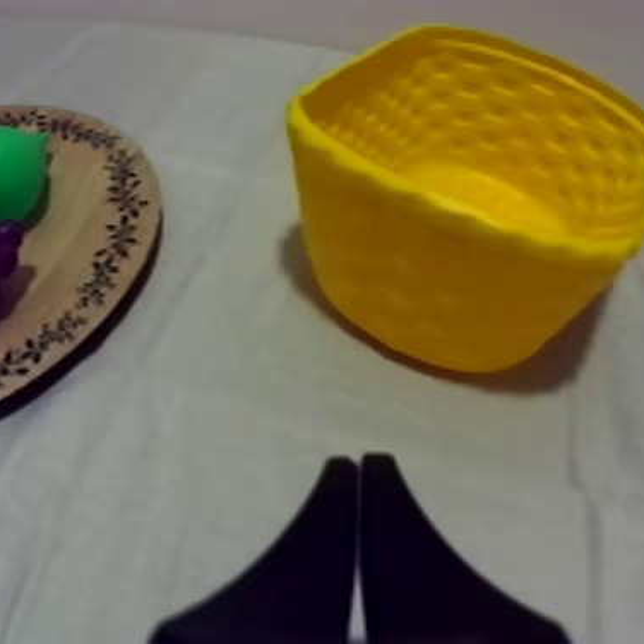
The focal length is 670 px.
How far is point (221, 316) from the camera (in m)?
0.347
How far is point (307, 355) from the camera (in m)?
0.340
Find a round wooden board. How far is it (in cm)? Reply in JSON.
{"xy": [88, 244], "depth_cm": 35.2}
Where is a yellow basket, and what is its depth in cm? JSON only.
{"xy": [480, 160], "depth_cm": 47.2}
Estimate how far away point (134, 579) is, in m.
0.241
